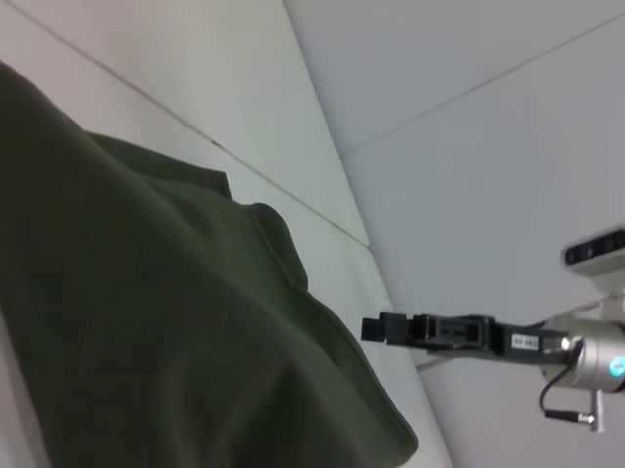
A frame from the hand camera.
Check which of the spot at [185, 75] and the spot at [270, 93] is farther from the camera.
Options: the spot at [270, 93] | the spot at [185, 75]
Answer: the spot at [270, 93]
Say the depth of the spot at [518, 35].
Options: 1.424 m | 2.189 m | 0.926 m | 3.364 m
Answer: 0.926 m
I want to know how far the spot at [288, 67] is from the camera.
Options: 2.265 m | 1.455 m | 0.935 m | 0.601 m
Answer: 0.935 m
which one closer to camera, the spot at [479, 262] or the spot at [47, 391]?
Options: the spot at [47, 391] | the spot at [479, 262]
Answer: the spot at [47, 391]
